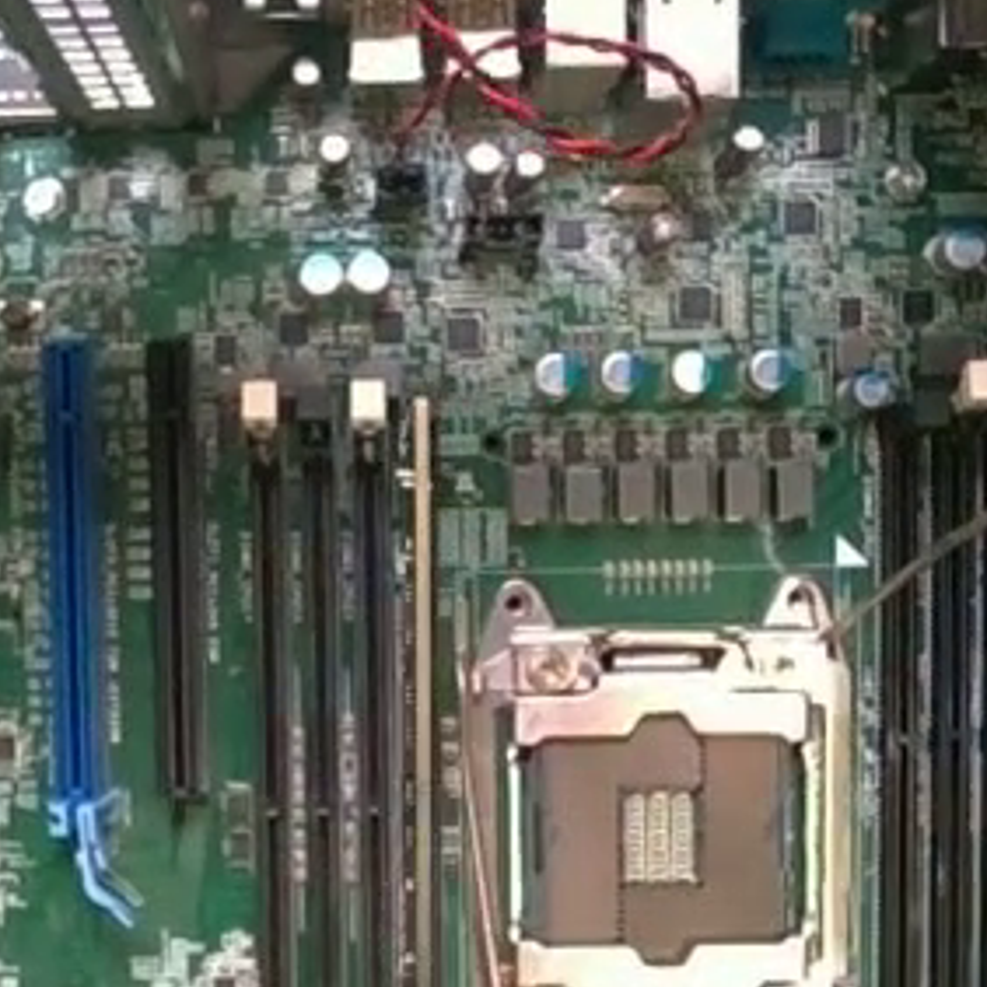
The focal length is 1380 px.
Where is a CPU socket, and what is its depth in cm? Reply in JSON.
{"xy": [652, 775], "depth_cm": 27.6}
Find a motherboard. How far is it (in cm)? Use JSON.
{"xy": [218, 635], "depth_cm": 28.1}
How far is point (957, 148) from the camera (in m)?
0.272
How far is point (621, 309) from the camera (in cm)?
27.5
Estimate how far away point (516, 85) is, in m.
0.266
